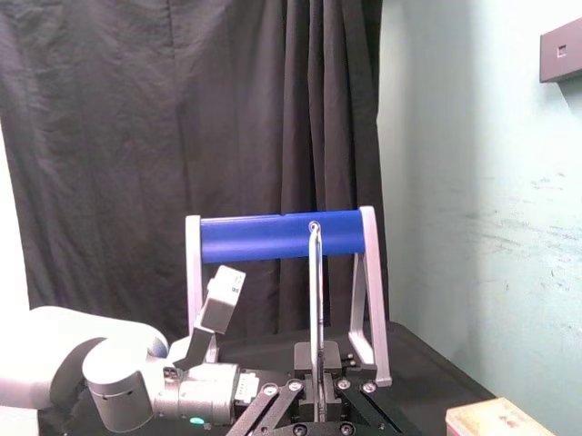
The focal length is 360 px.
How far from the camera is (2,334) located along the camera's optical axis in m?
0.36

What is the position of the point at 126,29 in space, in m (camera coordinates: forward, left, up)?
(1.215, 0.574, 0.667)

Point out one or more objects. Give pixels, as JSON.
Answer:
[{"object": "thermometer", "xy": [316, 318]}]

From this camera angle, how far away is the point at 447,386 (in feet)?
1.80

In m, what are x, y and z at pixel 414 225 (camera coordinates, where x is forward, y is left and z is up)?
(1.202, -0.402, -0.007)

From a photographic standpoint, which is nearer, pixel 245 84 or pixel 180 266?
pixel 245 84

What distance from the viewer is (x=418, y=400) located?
52.1 centimetres

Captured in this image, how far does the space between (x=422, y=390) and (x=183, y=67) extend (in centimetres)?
116.7

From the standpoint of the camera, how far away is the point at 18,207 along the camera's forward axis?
4.333ft

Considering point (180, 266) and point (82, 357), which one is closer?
point (82, 357)

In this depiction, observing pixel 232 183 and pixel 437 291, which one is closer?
pixel 437 291

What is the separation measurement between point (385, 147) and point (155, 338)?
115.5 centimetres

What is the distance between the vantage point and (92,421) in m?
0.51

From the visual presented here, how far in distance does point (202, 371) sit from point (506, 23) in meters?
0.90

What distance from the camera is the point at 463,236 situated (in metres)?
0.97

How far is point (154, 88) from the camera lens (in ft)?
4.00

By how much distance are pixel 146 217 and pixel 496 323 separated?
1.13 metres

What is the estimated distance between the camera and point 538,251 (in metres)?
0.74
